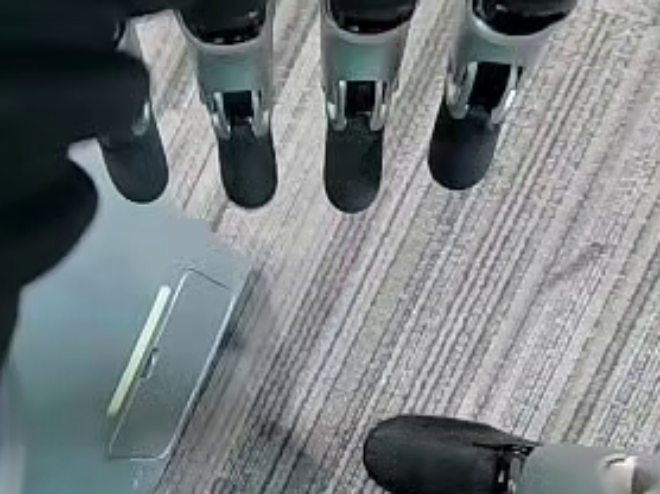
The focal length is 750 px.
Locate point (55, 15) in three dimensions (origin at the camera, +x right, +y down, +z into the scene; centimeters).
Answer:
(-1.9, -1.6, 5.4)

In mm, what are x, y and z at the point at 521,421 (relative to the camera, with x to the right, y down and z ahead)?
(142, 130, 552)

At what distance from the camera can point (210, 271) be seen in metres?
0.496

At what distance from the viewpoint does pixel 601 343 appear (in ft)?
1.851

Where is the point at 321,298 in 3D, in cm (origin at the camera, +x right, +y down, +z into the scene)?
(-0.7, 4.0, 59.0)

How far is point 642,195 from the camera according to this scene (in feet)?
1.924

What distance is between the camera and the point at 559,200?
0.588 meters

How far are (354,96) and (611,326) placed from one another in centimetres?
45.8

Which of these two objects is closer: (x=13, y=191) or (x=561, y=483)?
(x=13, y=191)

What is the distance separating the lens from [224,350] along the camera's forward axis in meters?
0.585

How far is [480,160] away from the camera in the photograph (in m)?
0.176

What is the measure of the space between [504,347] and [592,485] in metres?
0.292

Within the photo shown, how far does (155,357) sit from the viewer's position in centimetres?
45.1

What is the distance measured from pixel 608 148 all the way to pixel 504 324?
0.503ft

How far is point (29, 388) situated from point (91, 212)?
0.288 metres

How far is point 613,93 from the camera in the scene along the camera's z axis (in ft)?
1.987

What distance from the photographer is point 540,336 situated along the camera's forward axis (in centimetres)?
56.6

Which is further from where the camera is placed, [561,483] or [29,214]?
[561,483]

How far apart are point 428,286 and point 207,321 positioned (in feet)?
0.574
